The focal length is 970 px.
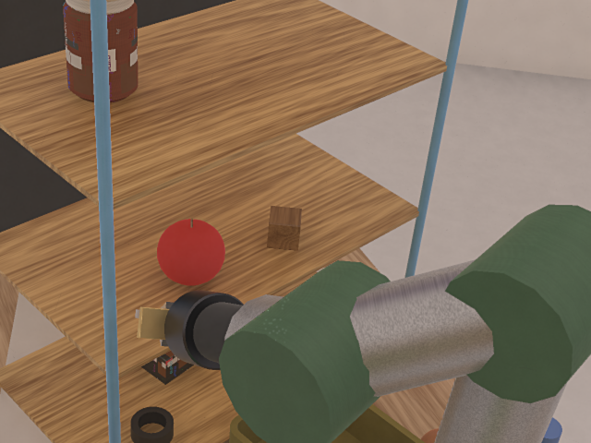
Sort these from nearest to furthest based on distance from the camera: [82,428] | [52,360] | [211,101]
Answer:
[211,101], [82,428], [52,360]

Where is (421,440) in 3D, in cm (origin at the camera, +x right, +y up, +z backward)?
(13.8, -24.0, -106.5)

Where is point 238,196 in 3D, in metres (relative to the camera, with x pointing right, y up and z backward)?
(-0.068, 0.031, -1.172)

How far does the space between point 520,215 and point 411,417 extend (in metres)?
1.761

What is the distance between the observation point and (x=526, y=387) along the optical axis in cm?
55.6

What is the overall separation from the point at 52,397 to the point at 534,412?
2.314 feet

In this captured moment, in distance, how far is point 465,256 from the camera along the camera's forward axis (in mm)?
2659

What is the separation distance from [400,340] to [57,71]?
21.98 inches

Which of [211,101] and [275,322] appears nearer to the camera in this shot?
[275,322]

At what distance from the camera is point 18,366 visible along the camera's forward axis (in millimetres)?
1182

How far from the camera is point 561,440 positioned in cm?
213.8

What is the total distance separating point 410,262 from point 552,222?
0.644m

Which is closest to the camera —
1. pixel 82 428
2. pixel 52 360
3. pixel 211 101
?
pixel 211 101

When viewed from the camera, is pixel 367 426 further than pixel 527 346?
Yes

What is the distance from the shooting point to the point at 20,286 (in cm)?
100.6

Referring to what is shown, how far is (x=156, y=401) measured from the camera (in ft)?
3.787

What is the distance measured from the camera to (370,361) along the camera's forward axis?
22.22 inches

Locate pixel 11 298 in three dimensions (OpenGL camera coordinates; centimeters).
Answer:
(-37.6, -10.2, -129.1)

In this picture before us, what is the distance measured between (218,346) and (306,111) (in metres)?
0.343

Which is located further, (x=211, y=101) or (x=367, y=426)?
(x=367, y=426)

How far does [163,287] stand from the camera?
1023 mm

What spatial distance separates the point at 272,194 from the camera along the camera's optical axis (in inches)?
46.50

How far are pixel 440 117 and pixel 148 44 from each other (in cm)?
33.4
